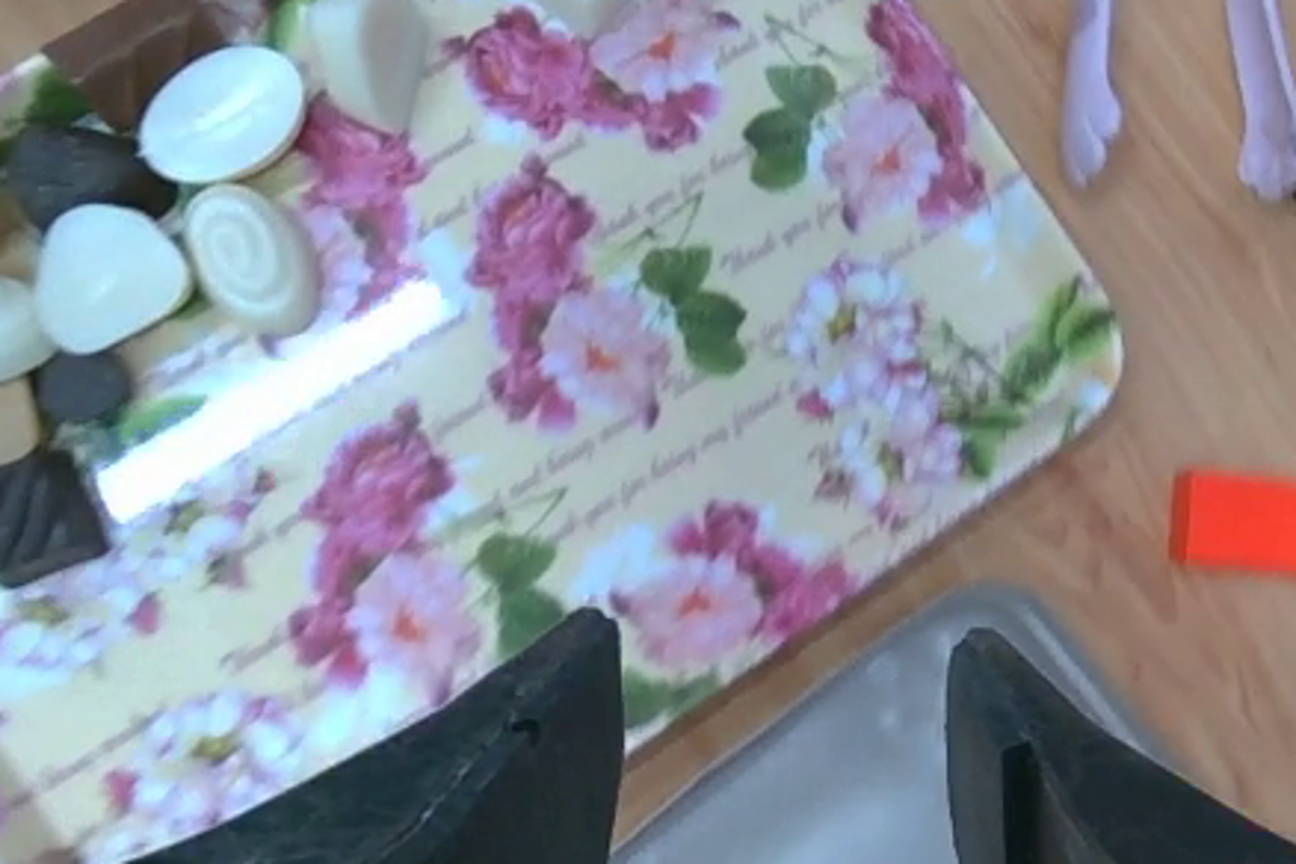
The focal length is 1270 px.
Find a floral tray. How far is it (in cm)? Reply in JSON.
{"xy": [717, 329], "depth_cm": 32.6}
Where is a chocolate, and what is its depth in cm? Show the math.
Pixel: (28, 522)
Endpoints: (6, 466), (48, 576)
Size in pixels = √((48 − 6)² + (576 − 466)²) = 118 px
True size ≈ 2.7 cm
Depth = focal length × true size ÷ size in pixels = 1270 × 2.7 ÷ 118 = 29.1 cm
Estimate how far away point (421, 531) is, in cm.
31.2
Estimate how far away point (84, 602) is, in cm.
30.0
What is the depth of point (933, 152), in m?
0.34
